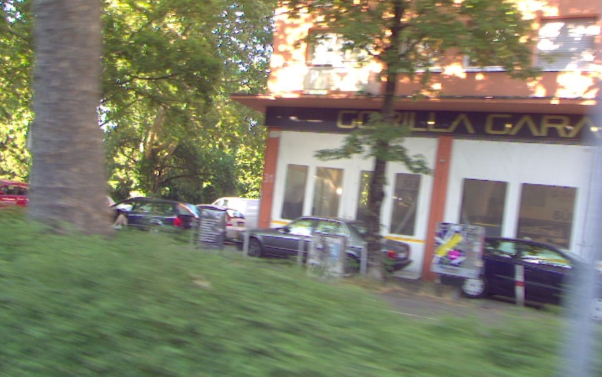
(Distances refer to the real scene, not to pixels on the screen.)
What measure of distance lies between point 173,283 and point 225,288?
51 centimetres

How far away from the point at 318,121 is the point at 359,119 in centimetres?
137

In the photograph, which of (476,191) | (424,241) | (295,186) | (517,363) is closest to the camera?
(517,363)

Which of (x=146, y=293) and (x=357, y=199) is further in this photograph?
(x=357, y=199)

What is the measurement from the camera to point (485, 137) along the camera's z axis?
52.9 ft

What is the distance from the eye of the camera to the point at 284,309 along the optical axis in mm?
4428

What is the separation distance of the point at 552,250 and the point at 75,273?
37.0 ft

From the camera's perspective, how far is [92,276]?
433 cm

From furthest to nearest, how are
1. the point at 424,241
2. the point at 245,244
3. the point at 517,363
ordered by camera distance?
1. the point at 424,241
2. the point at 245,244
3. the point at 517,363

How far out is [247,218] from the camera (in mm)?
26316

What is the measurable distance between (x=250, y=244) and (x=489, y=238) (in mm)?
6181

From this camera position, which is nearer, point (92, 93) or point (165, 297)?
point (165, 297)

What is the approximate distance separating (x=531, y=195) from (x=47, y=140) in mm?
22733

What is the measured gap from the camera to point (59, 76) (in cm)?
613

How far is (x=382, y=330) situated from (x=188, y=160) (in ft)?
158

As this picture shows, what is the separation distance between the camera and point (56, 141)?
241 inches

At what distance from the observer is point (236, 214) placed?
81.6ft

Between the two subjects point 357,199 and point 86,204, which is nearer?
point 86,204

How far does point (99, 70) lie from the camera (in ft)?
21.0

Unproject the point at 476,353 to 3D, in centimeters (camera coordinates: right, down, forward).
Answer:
(145, 132, 495)

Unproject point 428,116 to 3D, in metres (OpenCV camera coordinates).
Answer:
(3.49, -1.87, 16.76)

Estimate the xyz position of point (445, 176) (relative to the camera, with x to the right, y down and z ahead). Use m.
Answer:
(3.90, -0.31, 16.51)

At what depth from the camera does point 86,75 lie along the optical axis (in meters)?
6.22
